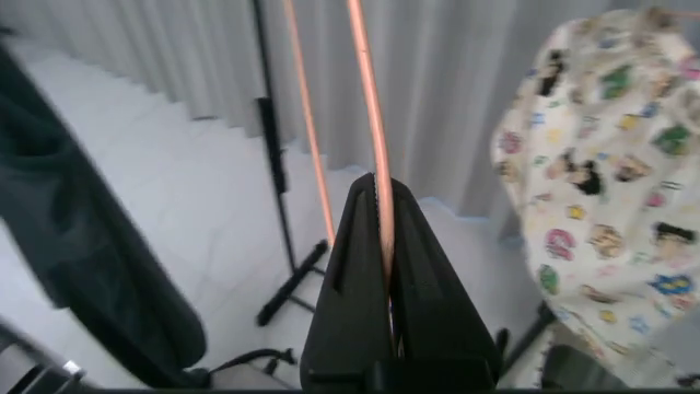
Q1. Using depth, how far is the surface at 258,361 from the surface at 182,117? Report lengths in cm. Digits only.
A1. 156.9

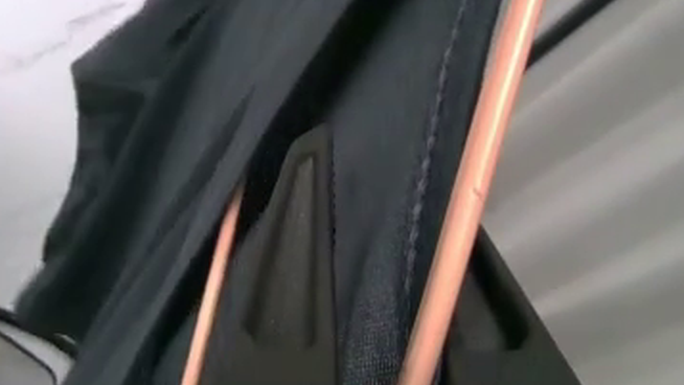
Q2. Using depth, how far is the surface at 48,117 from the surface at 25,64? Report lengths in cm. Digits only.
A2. 14.5

